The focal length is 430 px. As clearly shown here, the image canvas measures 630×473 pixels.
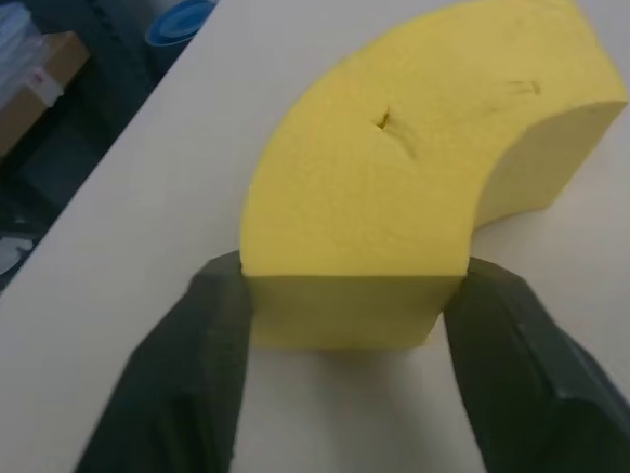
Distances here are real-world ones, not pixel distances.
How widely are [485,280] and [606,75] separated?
61 millimetres

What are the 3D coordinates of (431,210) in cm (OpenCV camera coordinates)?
(2.3, -0.5, 8.4)

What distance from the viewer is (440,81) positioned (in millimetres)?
95

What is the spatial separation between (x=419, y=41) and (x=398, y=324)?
0.067 m

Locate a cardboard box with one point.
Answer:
(31,75)

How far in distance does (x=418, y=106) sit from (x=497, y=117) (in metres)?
0.017

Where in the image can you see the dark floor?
(48, 172)

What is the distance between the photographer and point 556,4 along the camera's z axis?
0.105 m

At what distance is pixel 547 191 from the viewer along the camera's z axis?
0.407 ft

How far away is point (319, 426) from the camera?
0.343 feet

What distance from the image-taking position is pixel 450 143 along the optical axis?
0.291 ft

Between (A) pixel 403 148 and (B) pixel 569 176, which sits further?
(B) pixel 569 176

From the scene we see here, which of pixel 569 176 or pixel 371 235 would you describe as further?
pixel 569 176

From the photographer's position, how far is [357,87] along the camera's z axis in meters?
0.097

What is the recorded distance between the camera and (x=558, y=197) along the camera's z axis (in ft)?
0.426

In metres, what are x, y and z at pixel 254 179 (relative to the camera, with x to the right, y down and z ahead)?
(-0.013, -0.012, 0.093)

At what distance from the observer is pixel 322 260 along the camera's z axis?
0.084 m

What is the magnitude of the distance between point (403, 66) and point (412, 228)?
40 millimetres
